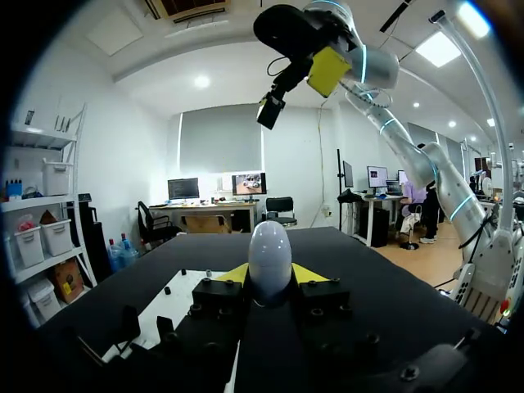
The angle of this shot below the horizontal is 4°.
